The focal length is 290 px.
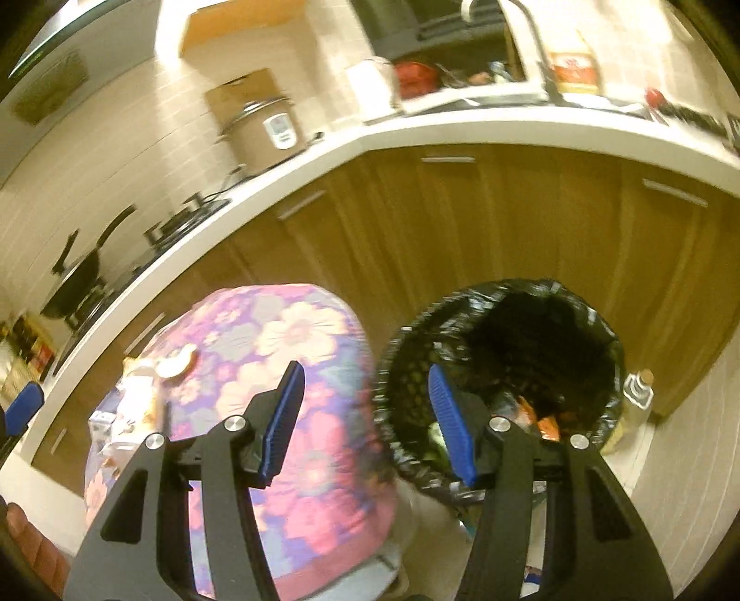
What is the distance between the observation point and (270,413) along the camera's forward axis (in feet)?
0.263

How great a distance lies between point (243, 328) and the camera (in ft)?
1.204

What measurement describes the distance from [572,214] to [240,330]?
24.39 inches

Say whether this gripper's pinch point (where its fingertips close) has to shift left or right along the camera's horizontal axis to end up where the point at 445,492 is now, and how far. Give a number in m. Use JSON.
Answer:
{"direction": "right", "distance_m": 0.059}

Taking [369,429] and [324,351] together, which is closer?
[369,429]

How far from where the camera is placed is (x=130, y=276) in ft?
1.721

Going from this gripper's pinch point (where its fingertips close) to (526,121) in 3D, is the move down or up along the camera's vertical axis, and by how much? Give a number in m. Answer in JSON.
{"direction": "up", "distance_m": 0.351}

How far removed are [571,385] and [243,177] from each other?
4.052 ft

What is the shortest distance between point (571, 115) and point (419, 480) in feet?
1.934

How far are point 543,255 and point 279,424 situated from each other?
2.152ft

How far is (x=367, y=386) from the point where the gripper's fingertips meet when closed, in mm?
159

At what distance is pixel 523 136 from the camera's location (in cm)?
39.7

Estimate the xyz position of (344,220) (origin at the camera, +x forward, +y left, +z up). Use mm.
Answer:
(780, 70, 225)

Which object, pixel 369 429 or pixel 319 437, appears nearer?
pixel 319 437

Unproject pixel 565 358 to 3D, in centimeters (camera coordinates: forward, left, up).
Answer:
(28.4, -24.0, -7.1)

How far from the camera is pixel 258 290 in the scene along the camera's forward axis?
0.429 metres

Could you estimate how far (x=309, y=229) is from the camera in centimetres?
71.5

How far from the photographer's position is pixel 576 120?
303 mm

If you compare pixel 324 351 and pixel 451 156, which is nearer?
pixel 324 351

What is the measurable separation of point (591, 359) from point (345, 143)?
2.398 feet

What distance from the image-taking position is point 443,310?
36.0cm

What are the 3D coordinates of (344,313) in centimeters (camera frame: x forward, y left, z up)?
(33.5, 3.0, -1.5)

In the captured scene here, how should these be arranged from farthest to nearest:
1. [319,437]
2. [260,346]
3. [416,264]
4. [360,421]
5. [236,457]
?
[416,264] → [260,346] → [360,421] → [319,437] → [236,457]

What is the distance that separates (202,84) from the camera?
76.4 centimetres

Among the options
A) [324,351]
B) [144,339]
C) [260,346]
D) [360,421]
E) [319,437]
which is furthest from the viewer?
[144,339]

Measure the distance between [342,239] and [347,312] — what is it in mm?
495

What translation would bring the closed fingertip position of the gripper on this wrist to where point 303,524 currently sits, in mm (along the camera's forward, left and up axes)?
(27, 49, -127)
